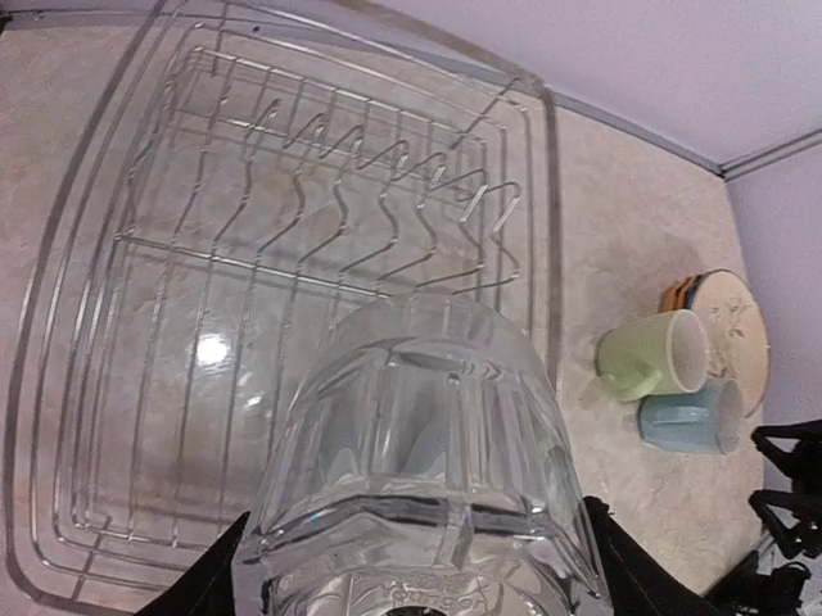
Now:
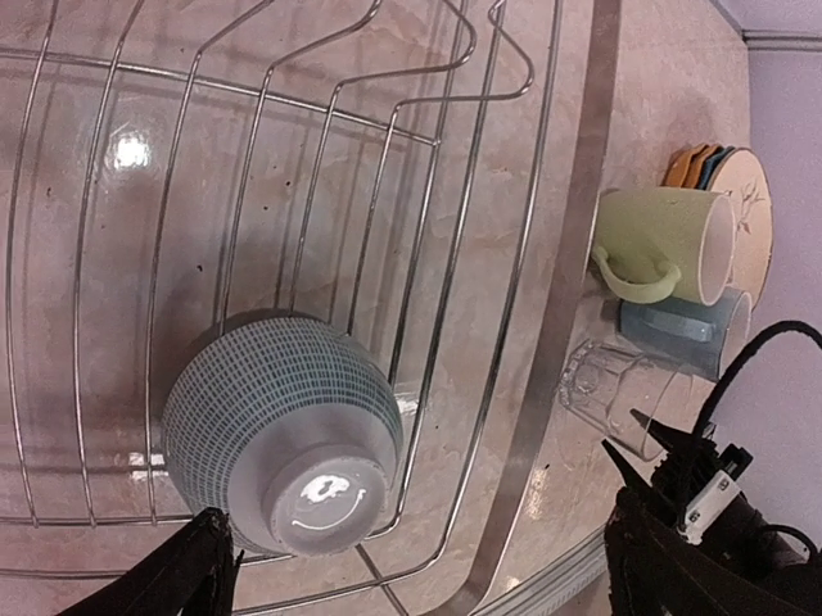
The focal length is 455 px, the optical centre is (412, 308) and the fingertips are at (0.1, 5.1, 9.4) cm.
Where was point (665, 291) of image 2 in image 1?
[645, 390]
